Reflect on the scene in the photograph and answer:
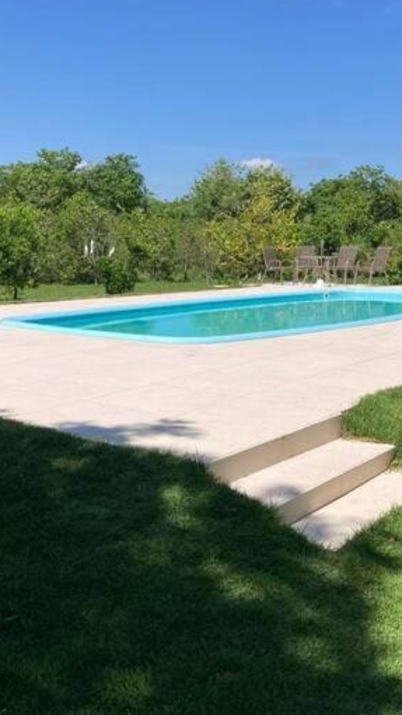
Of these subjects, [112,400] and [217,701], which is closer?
[217,701]

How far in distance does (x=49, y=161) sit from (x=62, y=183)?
398 centimetres

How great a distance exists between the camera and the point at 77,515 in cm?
301

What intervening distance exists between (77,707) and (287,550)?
4.17ft

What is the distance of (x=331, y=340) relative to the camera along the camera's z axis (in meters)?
8.12

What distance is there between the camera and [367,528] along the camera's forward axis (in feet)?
10.9

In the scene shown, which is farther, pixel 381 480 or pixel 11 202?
pixel 11 202

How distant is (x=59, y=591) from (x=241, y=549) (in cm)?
77

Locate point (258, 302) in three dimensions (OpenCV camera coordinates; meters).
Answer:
(1.13, -1.07, 14.56)

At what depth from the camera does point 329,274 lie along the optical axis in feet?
60.8

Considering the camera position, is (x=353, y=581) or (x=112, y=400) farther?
(x=112, y=400)

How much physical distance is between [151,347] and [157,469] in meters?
4.02

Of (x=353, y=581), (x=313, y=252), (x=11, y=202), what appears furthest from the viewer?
(x=11, y=202)

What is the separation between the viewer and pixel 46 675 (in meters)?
2.04

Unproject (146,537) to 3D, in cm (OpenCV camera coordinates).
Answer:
(-22, 71, 289)

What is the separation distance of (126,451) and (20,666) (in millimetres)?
1627

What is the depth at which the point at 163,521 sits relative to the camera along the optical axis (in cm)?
302

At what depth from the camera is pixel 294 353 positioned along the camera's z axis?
7.12 meters

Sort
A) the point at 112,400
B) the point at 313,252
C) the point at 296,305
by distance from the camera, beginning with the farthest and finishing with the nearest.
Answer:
the point at 313,252 → the point at 296,305 → the point at 112,400

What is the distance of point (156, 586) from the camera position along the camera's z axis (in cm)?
256

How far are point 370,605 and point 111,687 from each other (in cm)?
110

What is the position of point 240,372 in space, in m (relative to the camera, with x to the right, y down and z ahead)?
(0.32, 0.13, 5.96)

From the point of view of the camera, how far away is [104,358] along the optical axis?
6.55 metres
